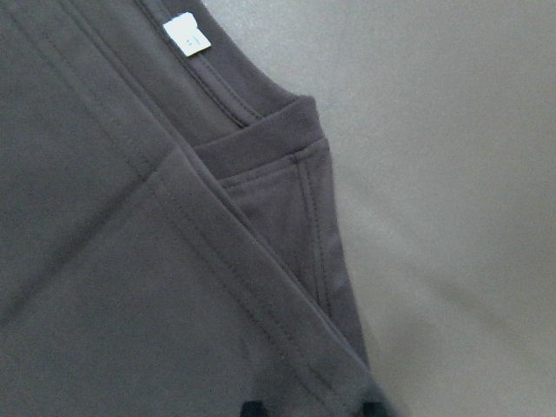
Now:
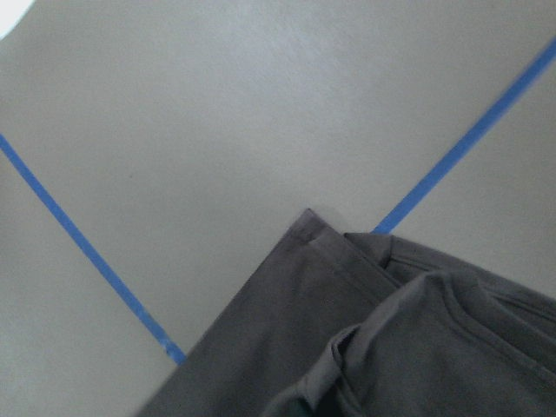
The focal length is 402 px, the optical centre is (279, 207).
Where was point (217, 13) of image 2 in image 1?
out of view
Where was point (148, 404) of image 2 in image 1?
out of view
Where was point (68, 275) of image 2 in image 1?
out of view
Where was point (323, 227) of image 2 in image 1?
out of view
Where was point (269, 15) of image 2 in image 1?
out of view
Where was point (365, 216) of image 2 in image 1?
out of view
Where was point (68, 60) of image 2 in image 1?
out of view
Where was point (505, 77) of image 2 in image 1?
out of view
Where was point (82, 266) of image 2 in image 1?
out of view
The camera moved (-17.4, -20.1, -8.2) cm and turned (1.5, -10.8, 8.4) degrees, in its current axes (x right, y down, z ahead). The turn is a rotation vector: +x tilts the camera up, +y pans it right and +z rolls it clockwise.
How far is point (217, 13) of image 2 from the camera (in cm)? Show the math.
Same point in image 1: out of view, so can't triangulate
Estimated depth ≈ 35.2 cm
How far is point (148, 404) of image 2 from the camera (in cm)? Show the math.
Same point in image 1: out of view, so can't triangulate
Estimated depth ≈ 32.5 cm
